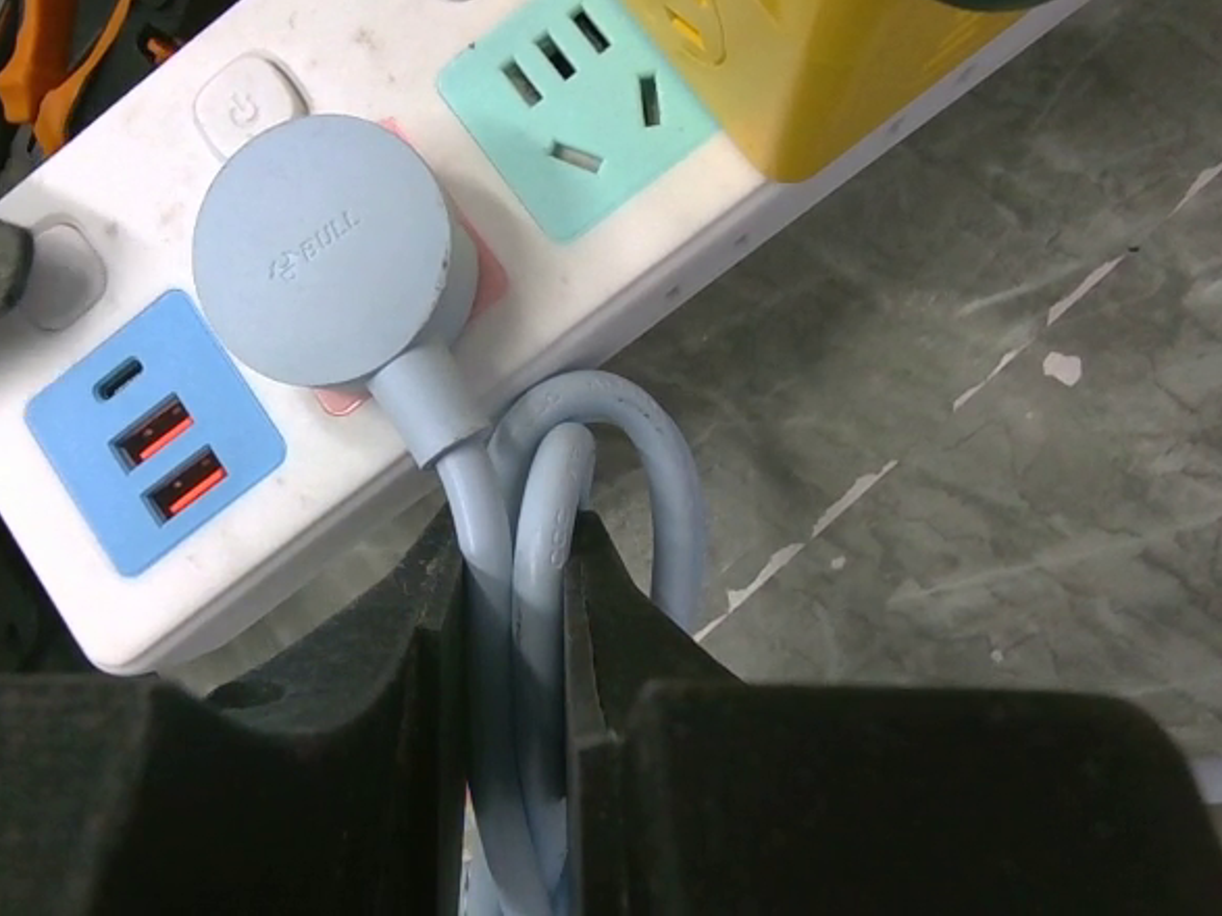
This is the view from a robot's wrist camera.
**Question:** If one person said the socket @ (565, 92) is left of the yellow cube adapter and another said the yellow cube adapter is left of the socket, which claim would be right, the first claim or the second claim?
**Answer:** The first claim.

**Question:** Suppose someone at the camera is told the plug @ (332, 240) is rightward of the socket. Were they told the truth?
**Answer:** No.

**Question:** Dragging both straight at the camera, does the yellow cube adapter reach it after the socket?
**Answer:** No.

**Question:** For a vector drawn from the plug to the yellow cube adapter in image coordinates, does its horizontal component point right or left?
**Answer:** Right.

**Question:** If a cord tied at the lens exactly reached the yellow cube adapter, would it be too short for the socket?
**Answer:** Yes.

